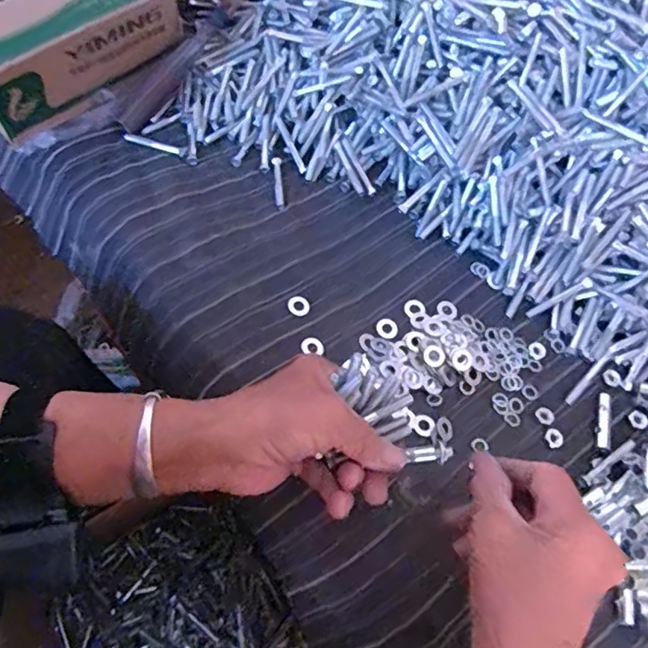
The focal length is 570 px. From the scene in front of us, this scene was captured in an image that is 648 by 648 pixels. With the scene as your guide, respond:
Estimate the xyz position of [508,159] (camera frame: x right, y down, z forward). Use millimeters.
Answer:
(155, -140, 482)

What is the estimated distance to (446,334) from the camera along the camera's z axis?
45.5cm

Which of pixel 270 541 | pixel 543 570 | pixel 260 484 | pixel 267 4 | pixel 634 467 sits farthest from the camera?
pixel 270 541

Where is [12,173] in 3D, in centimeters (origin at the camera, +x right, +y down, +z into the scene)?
(-28.9, -14.0, 50.7)

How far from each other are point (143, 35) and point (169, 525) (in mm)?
585

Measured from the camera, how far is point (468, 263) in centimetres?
49.8

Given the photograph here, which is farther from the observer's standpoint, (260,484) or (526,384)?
(526,384)

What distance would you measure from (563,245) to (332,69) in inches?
10.16

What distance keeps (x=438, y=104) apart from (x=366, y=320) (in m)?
0.208

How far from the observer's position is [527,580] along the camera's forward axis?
11.50 inches

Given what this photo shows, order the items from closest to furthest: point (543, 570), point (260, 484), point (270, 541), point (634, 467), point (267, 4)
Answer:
point (543, 570) < point (260, 484) < point (634, 467) < point (267, 4) < point (270, 541)

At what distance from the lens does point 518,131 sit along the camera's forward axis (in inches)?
18.64

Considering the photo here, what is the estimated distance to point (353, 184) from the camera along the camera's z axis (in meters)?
0.505

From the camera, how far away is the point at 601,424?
17.43 inches

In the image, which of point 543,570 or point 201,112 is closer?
point 543,570

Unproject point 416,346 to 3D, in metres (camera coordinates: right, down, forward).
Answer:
(0.072, 0.017, 0.449)

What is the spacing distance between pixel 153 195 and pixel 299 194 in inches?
4.98

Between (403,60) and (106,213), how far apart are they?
298 mm

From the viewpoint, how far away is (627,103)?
466 mm

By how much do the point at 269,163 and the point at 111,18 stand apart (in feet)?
0.567

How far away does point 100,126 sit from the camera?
0.488 m

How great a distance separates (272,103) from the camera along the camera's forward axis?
0.521 metres
